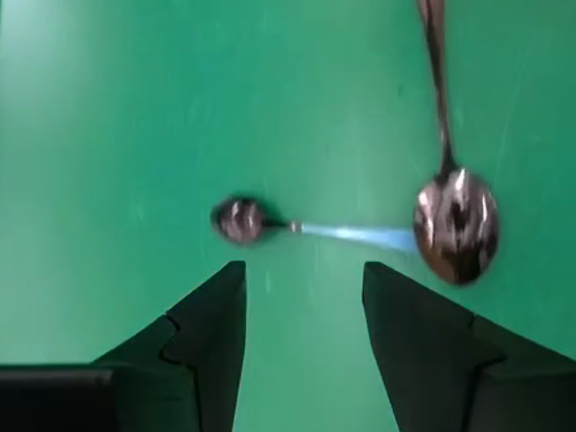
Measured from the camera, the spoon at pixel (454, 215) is 8.5 in away.
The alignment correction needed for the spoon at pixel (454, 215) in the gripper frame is 3.4 in right and 0.9 in down.
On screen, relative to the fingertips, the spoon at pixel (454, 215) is higher.
